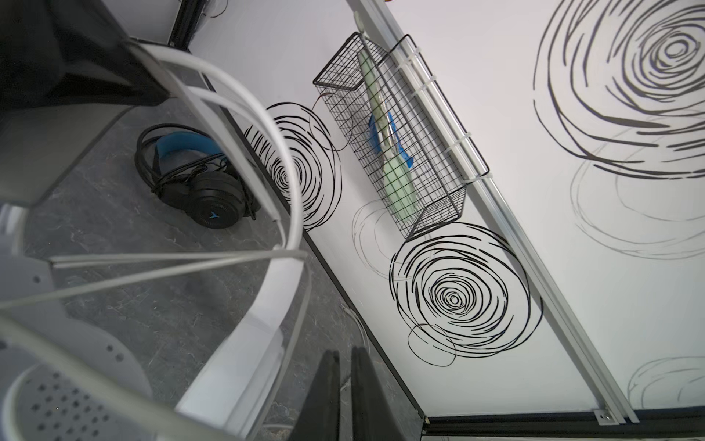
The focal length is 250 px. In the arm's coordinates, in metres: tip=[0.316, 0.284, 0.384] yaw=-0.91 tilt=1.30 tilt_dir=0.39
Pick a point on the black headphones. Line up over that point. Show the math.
Black headphones: pixel (204, 187)
Where the gripper would land: (273, 379)
Error right in the picture ~ -0.045 m
Error up in the picture ~ 0.283 m
Picture right, in the arm's axes = (cos(yaw), sin(yaw)) = (cos(-0.91), sin(-0.91)) = (0.614, -0.790)
Picture up, in the arm's axes = (-sin(yaw), cos(yaw)) = (0.790, 0.614)
Move = error right * picture right + error up * picture up = -0.045 * (0.614, -0.790) + 0.283 * (0.790, 0.614) = (0.196, 0.209) m
Target = tip + move = (0.316, 0.284) + (0.196, 0.209) = (0.512, 0.493) m
Length of the move = sqrt(0.196**2 + 0.209**2) = 0.287 m
Lined up already (within 0.02 m)? 0.287 >= 0.02, so no
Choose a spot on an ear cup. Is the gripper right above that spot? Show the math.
Ear cup: pixel (216, 207)
Where the gripper would land: (273, 379)
Error right in the picture ~ -0.013 m
Error up in the picture ~ 0.271 m
Picture right, in the arm's axes = (cos(yaw), sin(yaw)) = (cos(-0.91), sin(-0.91)) = (0.614, -0.790)
Picture up, in the arm's axes = (-sin(yaw), cos(yaw)) = (0.790, 0.614)
Move = error right * picture right + error up * picture up = -0.013 * (0.614, -0.790) + 0.271 * (0.790, 0.614) = (0.206, 0.177) m
Target = tip + move = (0.316, 0.284) + (0.206, 0.177) = (0.522, 0.461) m
Length of the move = sqrt(0.206**2 + 0.177**2) = 0.272 m
Lined up (within 0.02 m)? 0.272 >= 0.02, so no
